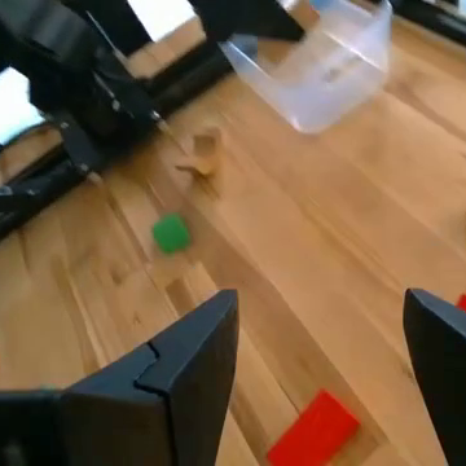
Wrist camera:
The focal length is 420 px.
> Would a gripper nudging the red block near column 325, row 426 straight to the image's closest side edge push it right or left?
Right.
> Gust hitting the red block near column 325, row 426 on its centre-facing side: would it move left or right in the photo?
Right.
